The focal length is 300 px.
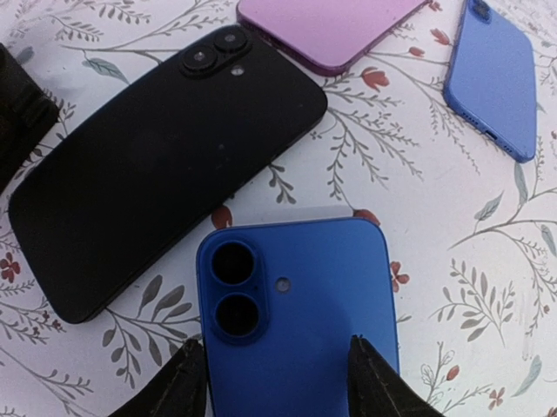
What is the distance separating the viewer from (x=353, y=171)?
0.398 ft

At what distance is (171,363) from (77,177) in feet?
0.274

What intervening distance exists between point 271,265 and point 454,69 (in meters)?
0.148

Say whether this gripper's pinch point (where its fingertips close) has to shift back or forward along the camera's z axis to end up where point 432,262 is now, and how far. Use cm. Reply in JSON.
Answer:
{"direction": "forward", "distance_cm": 2.0}

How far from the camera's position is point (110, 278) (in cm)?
9.6

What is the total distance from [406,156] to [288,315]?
0.283ft

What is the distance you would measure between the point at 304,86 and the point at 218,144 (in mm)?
46

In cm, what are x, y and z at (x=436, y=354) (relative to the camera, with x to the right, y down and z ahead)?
(6.9, 6.4, 10.3)

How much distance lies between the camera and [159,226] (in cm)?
10.3

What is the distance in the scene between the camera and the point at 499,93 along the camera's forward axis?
0.137 meters

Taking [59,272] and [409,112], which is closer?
[59,272]

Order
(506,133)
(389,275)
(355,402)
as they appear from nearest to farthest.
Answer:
1. (355,402)
2. (389,275)
3. (506,133)

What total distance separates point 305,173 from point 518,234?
11.9 centimetres

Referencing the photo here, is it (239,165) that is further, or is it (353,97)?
(353,97)

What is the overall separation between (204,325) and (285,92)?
98mm

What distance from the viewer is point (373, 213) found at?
0.117 meters

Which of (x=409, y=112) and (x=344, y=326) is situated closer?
(x=344, y=326)

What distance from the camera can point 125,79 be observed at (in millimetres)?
126

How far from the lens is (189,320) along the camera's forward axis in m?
0.101

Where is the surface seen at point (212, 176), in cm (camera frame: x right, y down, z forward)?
(-2.4, -1.0, 10.9)

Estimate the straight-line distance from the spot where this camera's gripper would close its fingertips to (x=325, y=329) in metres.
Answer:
0.019

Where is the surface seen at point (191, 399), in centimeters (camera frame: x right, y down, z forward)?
(-2.6, 6.1, 7.7)

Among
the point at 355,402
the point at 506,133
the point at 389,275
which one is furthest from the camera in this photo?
the point at 506,133

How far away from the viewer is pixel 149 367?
0.095 m

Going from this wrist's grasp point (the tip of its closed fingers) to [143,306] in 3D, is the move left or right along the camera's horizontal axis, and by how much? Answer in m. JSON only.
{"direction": "left", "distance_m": 0.051}

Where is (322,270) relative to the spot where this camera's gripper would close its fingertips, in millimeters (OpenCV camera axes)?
(16, -28, 9)

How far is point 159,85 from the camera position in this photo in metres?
0.118
